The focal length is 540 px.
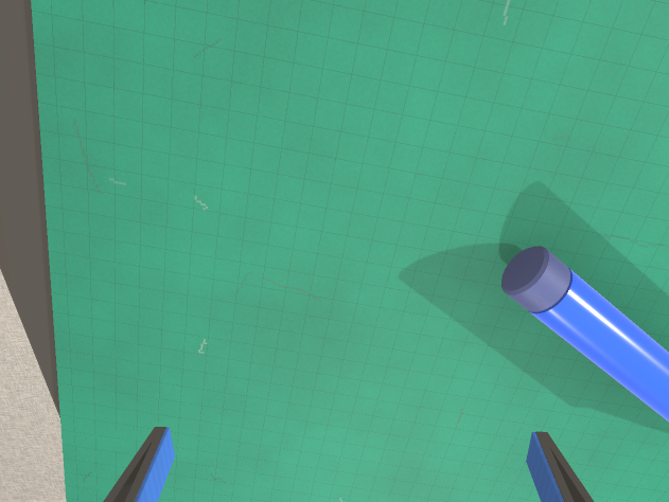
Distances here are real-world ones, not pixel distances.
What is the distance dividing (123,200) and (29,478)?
1319 millimetres

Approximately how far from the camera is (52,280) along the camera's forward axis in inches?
7.35

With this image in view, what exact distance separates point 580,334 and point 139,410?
6.50 inches

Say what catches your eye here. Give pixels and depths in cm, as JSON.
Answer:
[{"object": "marker", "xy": [610, 340], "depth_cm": 16.9}]

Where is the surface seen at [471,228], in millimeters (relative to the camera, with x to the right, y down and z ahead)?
(44, -7, 173)

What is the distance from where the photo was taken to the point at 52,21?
0.148m

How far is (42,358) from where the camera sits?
20.4 centimetres

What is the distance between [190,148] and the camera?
164 mm

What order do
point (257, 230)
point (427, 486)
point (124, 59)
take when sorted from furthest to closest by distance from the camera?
point (427, 486), point (257, 230), point (124, 59)

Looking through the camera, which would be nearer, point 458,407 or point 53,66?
point 53,66

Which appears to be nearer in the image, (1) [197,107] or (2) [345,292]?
(1) [197,107]

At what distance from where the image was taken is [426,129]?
0.159 meters

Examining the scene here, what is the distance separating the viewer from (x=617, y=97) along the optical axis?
0.153 meters

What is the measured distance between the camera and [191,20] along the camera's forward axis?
147 millimetres

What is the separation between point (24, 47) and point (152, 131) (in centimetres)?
4.1

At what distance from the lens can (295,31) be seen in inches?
5.80

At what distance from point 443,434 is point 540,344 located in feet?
0.179

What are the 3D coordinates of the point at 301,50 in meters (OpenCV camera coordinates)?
(-0.009, -0.056, 0.150)
